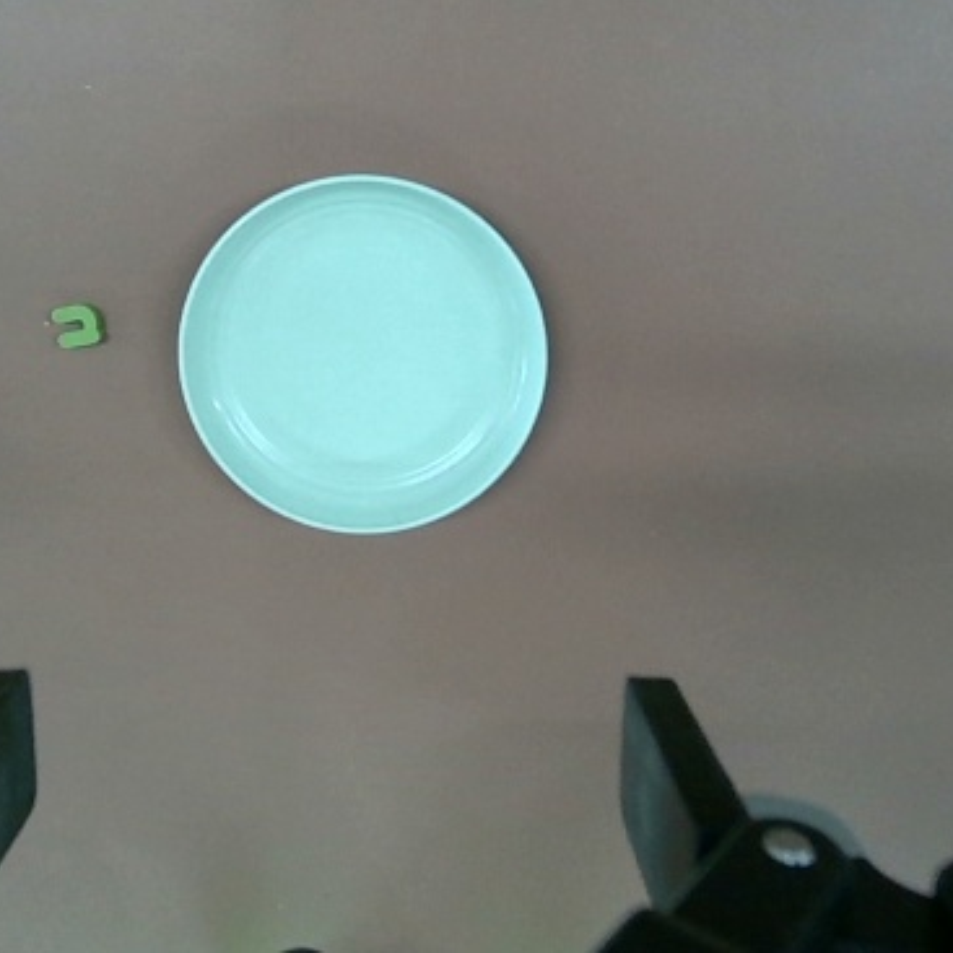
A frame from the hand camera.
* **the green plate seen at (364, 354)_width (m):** 0.200
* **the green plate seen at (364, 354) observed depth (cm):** 56.0
